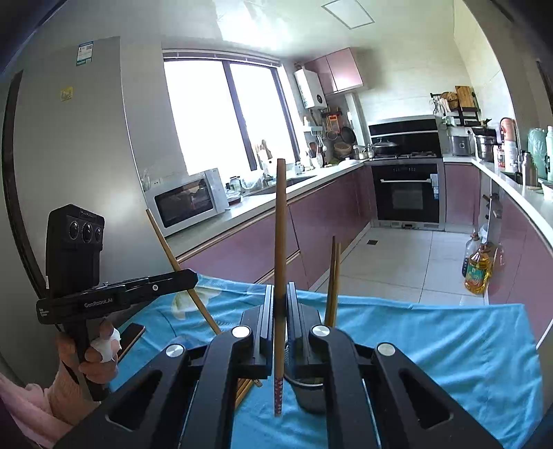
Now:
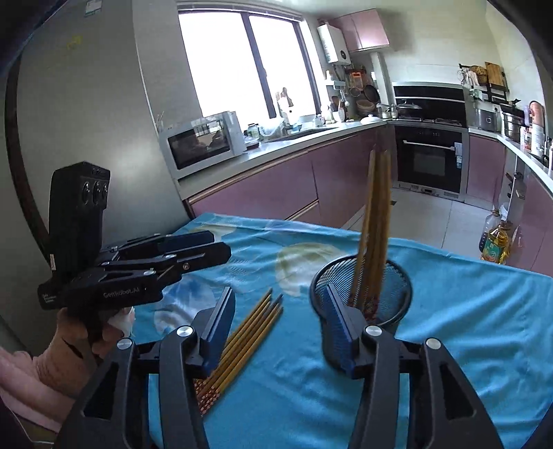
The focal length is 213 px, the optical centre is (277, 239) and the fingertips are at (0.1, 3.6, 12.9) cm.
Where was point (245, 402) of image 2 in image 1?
[236, 438]
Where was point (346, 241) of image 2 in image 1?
[317, 303]
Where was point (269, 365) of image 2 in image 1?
[254, 410]
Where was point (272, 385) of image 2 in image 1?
[257, 425]
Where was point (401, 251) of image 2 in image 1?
[367, 308]
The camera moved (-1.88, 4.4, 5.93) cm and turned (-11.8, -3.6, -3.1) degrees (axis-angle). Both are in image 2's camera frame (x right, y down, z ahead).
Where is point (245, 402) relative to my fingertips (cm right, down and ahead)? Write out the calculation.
Same point in image 1: (236, 438)
Lens distortion: too large to triangulate
Estimated depth ≈ 18.0 cm
Right of the camera ≈ -3.5 cm
Down from the camera ≈ 17.8 cm
Offset = (right, down, depth) - fingertips = (-3.5, 17.8, 18.0) - (0.1, 3.6, 12.9) = (-3.6, 14.2, 5.1) cm
Is that point where the fingertips would close? no
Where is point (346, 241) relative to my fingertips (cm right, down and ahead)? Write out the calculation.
Same point in image 1: (317, 303)
Lens distortion: small
Without the rotation = (317, 303) rotated by (11.8, 3.6, 3.1) degrees = (327, 260)
Shift in x = 327 - 346 = -19 px
Pixels from centre = 327 - 277 = 50 px
Depth = (focal length · move right - pixels from centre · move ahead) / shift = (213 · (-1.88) - 50 · 5.93) / (-19) = (-400.44 - 296.5) / (-19) = -696.94 / (-19) = 36.7 cm
Right of the camera ≈ 12.4 cm
Down from the camera ≈ 0.3 cm
Offset = (right, down, depth) - fingertips = (12.4, 0.3, 36.7) - (0.1, 3.6, 12.9) = (12.3, -3.3, 23.8) cm
Is that point where the fingertips would close? no
